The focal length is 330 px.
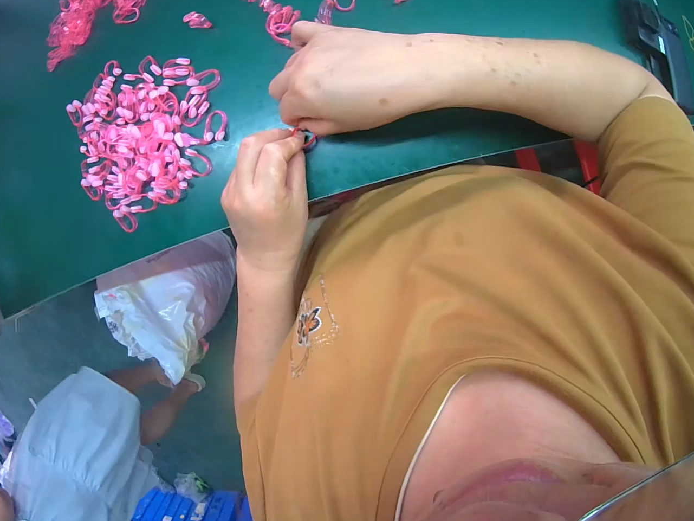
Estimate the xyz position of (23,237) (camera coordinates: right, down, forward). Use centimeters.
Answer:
(-54.9, -4.6, 36.4)

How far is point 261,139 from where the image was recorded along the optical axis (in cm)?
25.3

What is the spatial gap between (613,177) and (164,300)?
2.977 feet

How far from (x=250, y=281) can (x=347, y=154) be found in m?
0.16

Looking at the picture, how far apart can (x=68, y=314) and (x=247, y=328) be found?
6.080 ft

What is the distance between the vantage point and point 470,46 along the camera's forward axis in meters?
0.18

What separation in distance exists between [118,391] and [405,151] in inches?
38.31

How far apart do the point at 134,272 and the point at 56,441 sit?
0.55 meters

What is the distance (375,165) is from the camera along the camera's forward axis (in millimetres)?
321

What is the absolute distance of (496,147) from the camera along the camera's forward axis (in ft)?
1.01

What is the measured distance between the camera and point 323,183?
0.33 m

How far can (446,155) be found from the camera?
12.41 inches

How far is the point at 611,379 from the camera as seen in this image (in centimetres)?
11.6

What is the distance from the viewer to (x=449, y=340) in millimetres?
186

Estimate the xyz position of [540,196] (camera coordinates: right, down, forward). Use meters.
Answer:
(0.147, -0.049, 0.218)

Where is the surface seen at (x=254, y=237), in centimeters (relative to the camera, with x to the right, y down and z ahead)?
(-8.1, -2.0, 28.5)

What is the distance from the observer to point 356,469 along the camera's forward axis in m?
0.17
